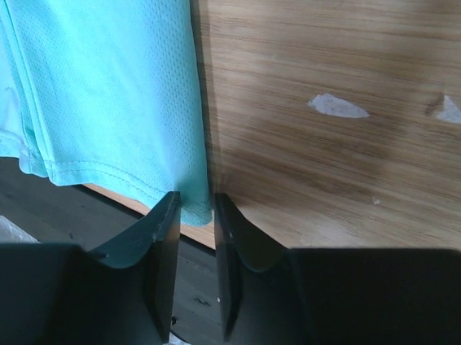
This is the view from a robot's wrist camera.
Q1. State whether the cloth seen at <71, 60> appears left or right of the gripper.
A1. left

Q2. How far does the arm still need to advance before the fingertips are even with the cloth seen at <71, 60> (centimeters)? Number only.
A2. 5.2

